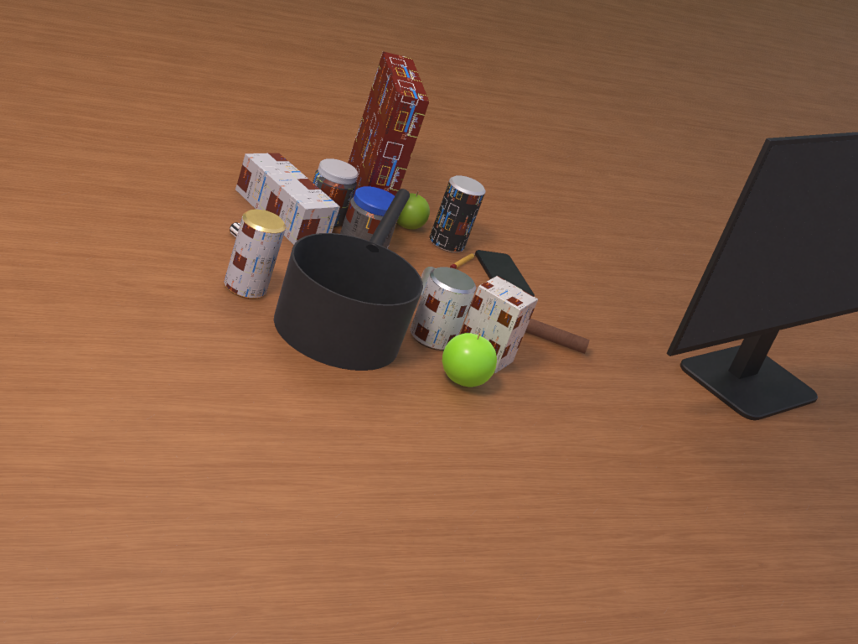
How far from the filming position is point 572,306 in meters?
2.482

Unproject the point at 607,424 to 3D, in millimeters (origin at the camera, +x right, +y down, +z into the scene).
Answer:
(271, 155, 2172)

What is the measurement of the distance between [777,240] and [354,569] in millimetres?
901

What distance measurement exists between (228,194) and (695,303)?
2.683 feet

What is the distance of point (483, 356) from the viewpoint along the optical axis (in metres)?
2.096

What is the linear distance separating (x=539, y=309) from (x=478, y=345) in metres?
0.355

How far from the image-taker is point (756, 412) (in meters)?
2.334

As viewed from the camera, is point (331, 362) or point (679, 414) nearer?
point (331, 362)

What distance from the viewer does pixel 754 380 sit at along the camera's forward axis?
2.435 meters

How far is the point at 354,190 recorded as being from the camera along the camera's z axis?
7.978 ft

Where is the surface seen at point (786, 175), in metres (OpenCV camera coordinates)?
(0.523, -0.214, 2.098)

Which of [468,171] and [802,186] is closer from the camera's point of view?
[802,186]

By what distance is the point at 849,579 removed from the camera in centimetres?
201.3

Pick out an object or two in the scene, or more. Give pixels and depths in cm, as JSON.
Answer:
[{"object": "box", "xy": [286, 195], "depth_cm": 235.2}]

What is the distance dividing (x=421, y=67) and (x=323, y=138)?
0.610 meters

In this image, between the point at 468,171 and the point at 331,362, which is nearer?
the point at 331,362

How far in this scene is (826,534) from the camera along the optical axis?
2098 mm

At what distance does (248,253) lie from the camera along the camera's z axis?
83.29 inches
